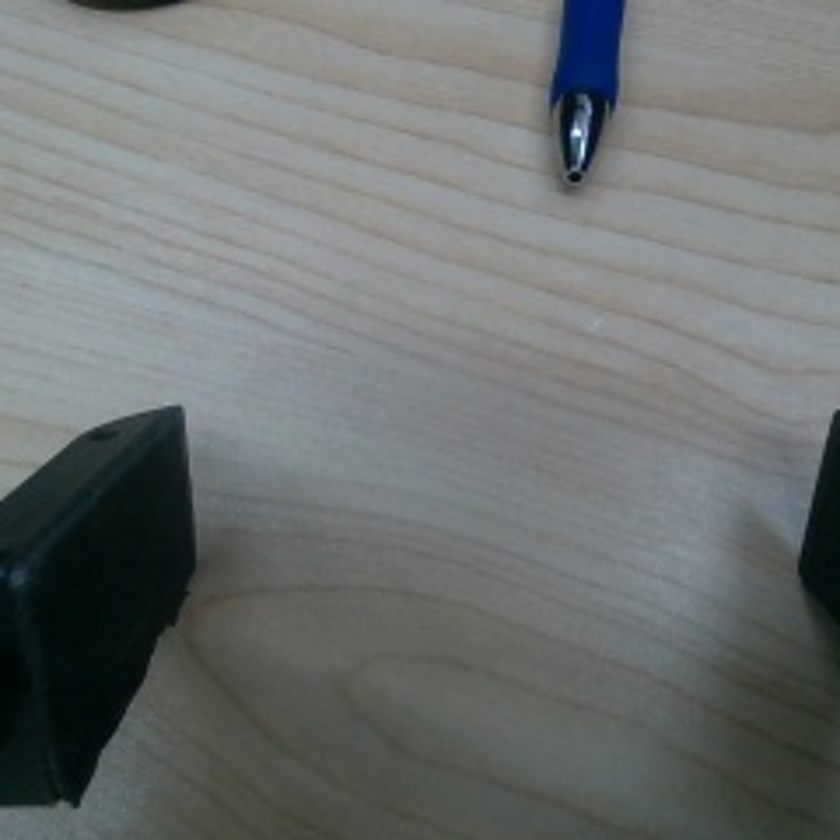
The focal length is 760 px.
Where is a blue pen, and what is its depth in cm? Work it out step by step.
Location: (586, 78)
Endpoints: (555, 88), (617, 94)
Apparent size = √((617 - 555)² + (94 - 88)²) = 62 px
Physical size ≈ 1.1 cm
Distance from the camera = focal length × physical size / apparent size = 760 × 1.1 / 62 = 13.5 cm
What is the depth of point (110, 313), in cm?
12.1
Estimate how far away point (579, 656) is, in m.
0.102
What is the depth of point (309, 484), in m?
0.112
